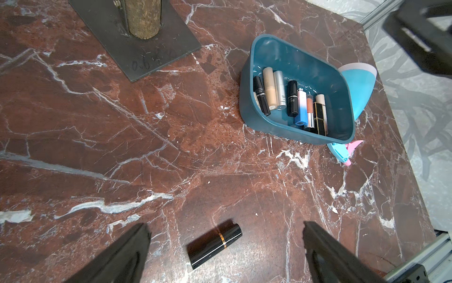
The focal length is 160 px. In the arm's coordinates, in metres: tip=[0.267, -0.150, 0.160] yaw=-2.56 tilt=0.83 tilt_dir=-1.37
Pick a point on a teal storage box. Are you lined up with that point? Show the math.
Teal storage box: at (273, 53)
Where the gripper would land if lowered vertically: (185, 207)
Offset right in the image ~ 0.149 m
Offset up in the image ~ 0.267 m
Image right, in the arm's axes = (cos(yaw), sin(yaw)) = (cos(-2.56), sin(-2.56)) = (-0.836, -0.549)
Image up, in the arm's axes = (-sin(yaw), cos(yaw)) = (0.549, -0.836)
Move = offset right * image right + offset up * image up = 0.149 * (-0.836, -0.549) + 0.267 * (0.549, -0.836) = (0.022, -0.305) m
New position = tip + move = (0.267, -0.150) + (0.022, -0.305) = (0.289, -0.455) m
Distance to move = sqrt(0.022**2 + (-0.305)**2) = 0.306 m
Lined up (within 0.02 m)? 0.306 >= 0.02, so no
